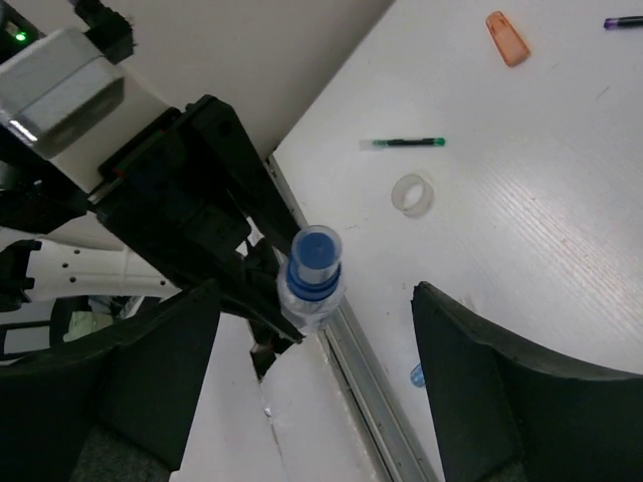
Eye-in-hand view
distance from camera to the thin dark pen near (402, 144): 54.7 cm
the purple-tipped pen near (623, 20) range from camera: 39.5 cm
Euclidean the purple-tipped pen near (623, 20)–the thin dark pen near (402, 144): 26.4 cm
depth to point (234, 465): 62.2 cm
